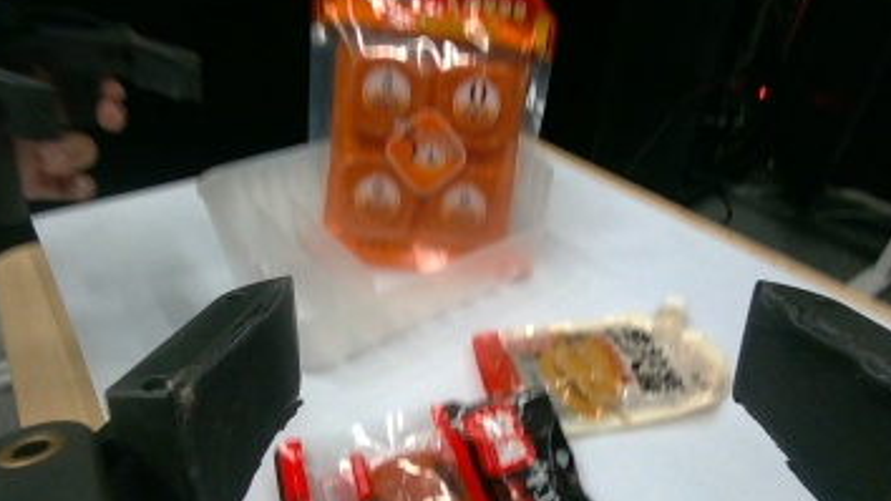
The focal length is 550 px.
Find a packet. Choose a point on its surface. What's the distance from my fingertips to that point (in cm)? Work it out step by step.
Where the fingertips would meet: pixel (505, 315), depth ≈ 11.2 cm
Packet: pixel (431, 51), depth ≈ 40.5 cm
Ahead = object depth - fingertip depth = 40.5 - 11.2 = 29.3 cm
Right of the fingertips ≈ -3.1 cm
Down from the fingertips ≈ -17.9 cm
Distance = √(ahead² + right² + down²) = √(29.3² + (-3.1)² + (-17.9)²) = 34.5 cm
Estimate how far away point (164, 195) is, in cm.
54.5
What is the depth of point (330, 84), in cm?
41.3
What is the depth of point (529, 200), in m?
0.44
